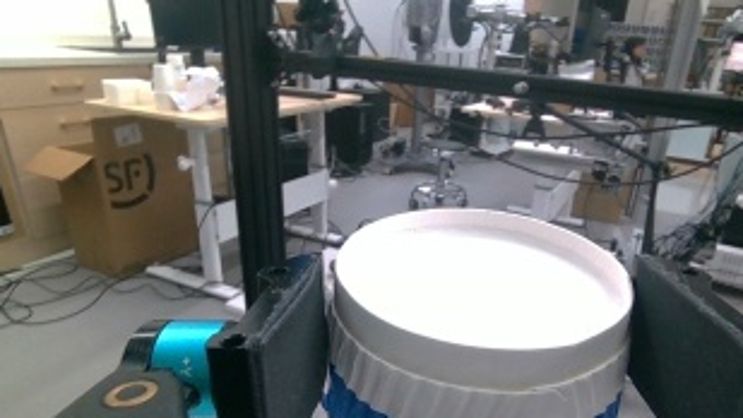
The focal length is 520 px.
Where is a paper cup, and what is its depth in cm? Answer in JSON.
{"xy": [467, 411], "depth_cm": 7.9}
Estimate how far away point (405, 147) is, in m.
4.469
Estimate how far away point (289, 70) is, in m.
1.052
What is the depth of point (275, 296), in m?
0.084
